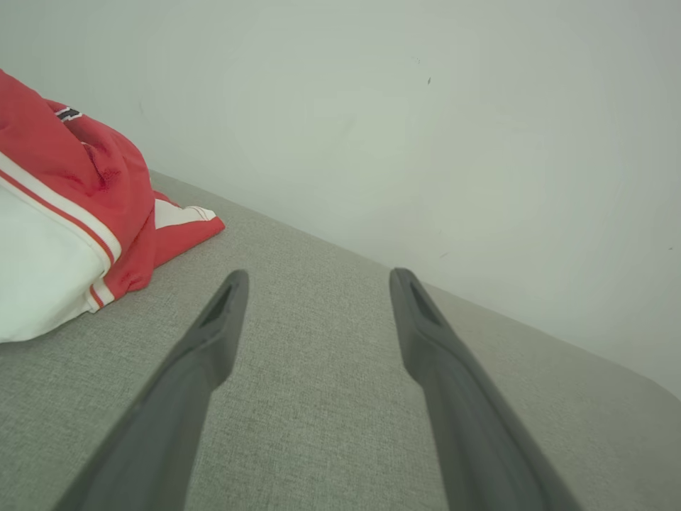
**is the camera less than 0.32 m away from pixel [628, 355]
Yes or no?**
no

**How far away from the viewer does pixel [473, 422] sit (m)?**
About 0.064 m from the camera.

